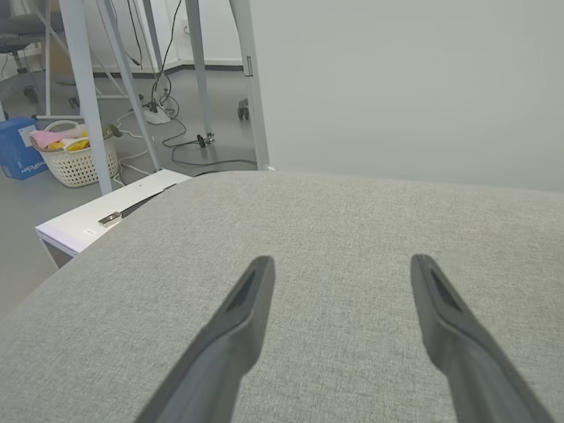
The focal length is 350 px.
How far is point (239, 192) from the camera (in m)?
0.40
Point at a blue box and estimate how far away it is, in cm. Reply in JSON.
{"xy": [6, 135], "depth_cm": 119.1}
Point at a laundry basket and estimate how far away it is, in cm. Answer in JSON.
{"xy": [72, 168], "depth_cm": 116.6}
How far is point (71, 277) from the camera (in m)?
0.30
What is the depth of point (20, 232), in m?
1.01
